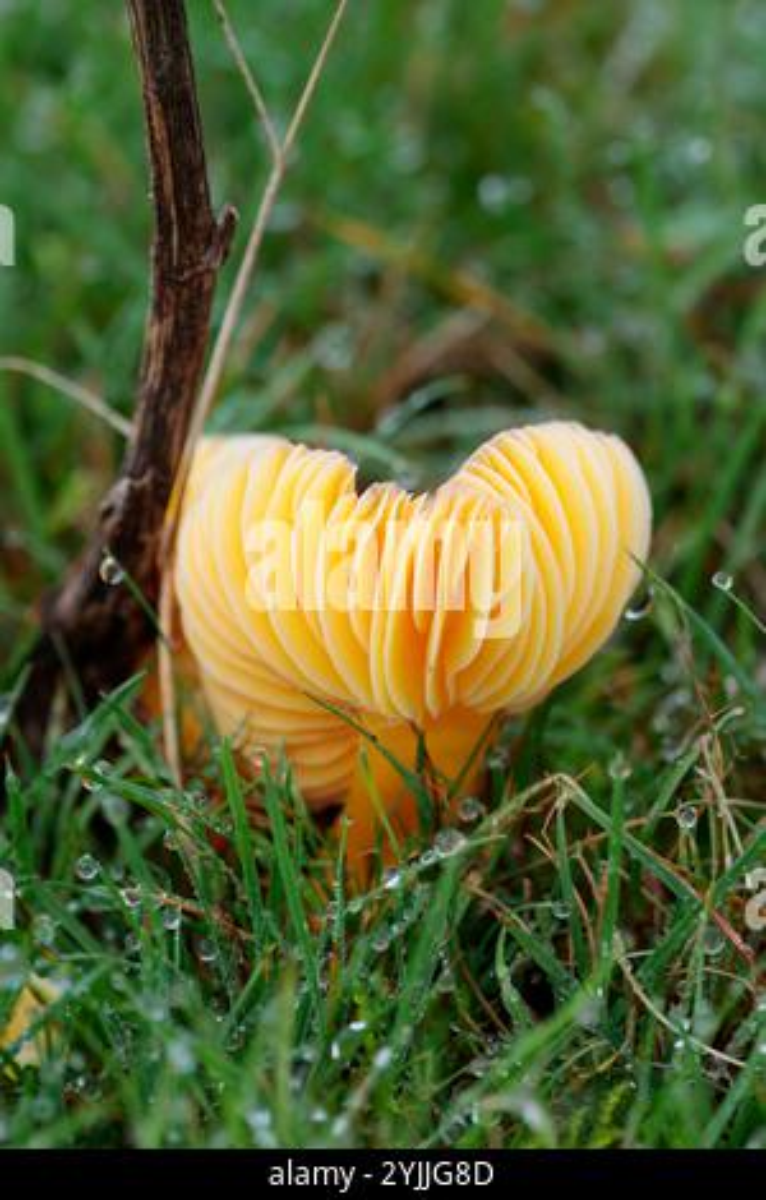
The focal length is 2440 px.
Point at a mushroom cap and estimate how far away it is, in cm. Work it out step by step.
Pixel: (402, 591)
Edges: (187, 637), (647, 534)
Size in pixels = √((647 - 187)² + (637 - 534)²) = 471 px
Real size ≈ 4.3 cm
Depth = focal length × real size / size in pixels = 2440 × 4.3 / 471 = 22.3 cm
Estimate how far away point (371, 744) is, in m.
0.23
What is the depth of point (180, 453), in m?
0.24
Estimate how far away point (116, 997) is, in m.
0.22
